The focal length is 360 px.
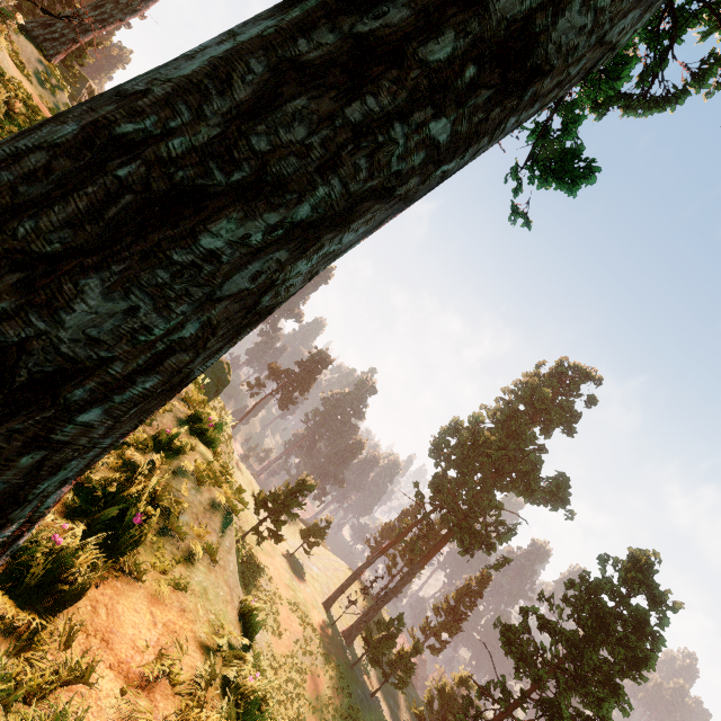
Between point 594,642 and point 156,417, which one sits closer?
point 156,417

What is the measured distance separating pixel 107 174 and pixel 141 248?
25 cm

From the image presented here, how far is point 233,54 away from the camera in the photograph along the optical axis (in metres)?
1.32

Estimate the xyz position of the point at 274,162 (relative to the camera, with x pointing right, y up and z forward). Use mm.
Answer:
(-327, 749, 1366)

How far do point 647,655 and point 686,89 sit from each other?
2782cm

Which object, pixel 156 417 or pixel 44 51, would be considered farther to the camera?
pixel 44 51

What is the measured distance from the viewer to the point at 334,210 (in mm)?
1592

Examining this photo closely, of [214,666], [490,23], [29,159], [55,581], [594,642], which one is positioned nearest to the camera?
[29,159]

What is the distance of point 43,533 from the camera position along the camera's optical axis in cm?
250

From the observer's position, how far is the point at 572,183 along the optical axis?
36.6ft

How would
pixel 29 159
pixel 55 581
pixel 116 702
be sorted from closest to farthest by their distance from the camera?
1. pixel 29 159
2. pixel 116 702
3. pixel 55 581

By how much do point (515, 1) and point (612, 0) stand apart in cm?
72

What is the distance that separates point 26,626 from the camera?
2.17 m

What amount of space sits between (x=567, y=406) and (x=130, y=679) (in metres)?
49.1

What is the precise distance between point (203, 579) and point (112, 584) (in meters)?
0.94

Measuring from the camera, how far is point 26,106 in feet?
29.7

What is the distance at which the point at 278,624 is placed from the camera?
28.5 m

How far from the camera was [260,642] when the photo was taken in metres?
25.7

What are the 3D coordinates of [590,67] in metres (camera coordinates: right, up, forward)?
(1.39, 1.78, 2.18)

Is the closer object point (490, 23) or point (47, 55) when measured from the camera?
point (490, 23)

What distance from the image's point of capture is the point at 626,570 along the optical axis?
22750mm

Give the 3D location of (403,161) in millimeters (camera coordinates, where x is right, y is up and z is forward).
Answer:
(200, 918, 1665)

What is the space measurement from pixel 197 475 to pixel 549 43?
4965 millimetres
